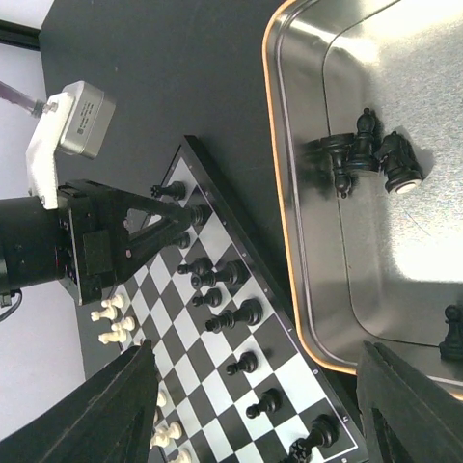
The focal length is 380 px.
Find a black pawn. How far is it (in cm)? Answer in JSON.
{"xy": [270, 402], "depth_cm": 26.6}
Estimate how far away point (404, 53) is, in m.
0.19
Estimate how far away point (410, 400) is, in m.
0.06
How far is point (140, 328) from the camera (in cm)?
42.1
